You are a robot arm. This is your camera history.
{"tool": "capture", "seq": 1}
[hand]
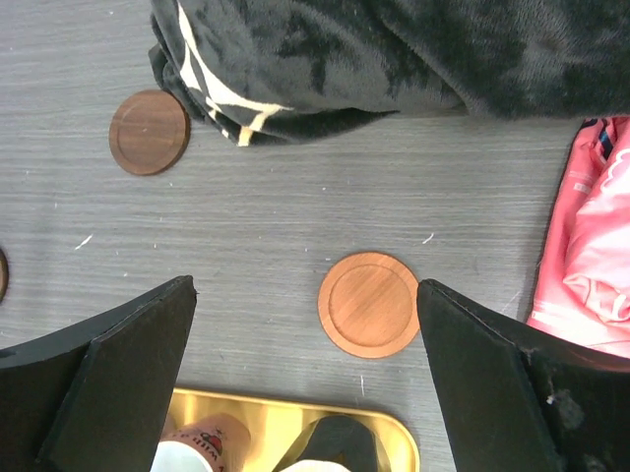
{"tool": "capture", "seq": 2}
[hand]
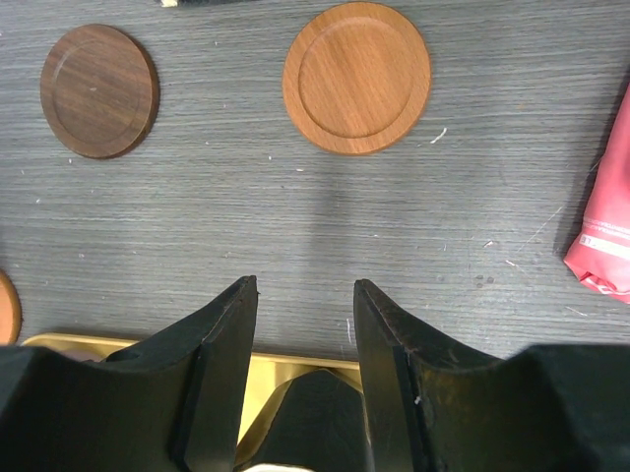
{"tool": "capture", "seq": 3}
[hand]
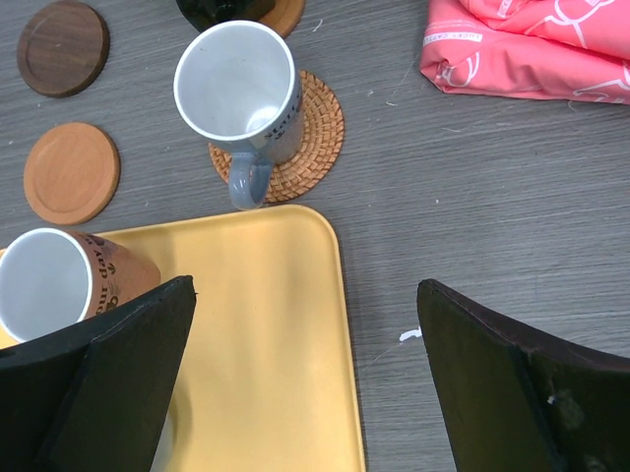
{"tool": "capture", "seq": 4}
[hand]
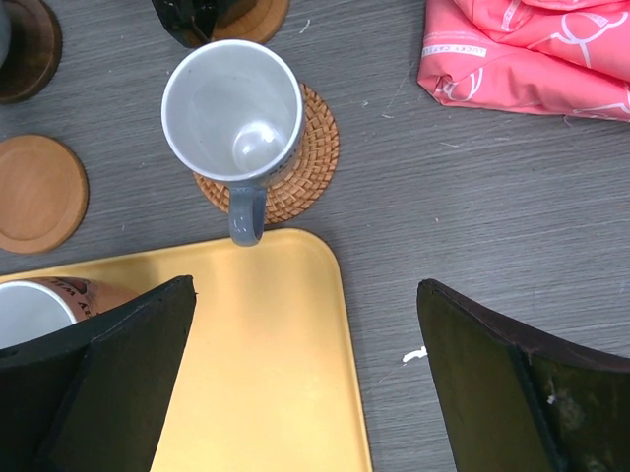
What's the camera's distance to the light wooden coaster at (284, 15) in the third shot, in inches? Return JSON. {"estimate_in": 12.0}
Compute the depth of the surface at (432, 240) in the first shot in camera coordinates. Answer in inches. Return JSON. {"estimate_in": 12.9}
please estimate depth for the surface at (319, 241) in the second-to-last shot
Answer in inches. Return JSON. {"estimate_in": 11.1}
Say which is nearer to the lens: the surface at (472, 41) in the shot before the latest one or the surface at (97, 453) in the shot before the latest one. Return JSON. {"estimate": "surface at (97, 453) in the shot before the latest one"}
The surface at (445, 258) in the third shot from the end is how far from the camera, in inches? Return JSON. {"estimate_in": 9.5}
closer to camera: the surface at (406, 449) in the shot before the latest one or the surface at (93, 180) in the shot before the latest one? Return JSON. {"estimate": "surface at (406, 449) in the shot before the latest one"}
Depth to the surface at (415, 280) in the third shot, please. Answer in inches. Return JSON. {"estimate_in": 10.6}
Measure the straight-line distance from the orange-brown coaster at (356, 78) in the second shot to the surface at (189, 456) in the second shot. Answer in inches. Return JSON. {"estimate_in": 8.6}
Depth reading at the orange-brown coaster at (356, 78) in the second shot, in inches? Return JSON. {"estimate_in": 9.2}
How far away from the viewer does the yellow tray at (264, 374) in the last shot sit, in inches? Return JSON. {"estimate_in": 10.7}
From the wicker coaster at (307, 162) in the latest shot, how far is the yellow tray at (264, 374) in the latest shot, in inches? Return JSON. {"estimate_in": 6.0}
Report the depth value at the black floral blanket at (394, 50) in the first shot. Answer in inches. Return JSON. {"estimate_in": 9.1}
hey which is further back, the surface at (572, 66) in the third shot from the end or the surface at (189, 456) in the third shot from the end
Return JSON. {"estimate": "surface at (572, 66) in the third shot from the end"}
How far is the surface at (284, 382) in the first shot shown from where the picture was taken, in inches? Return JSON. {"estimate_in": 13.4}
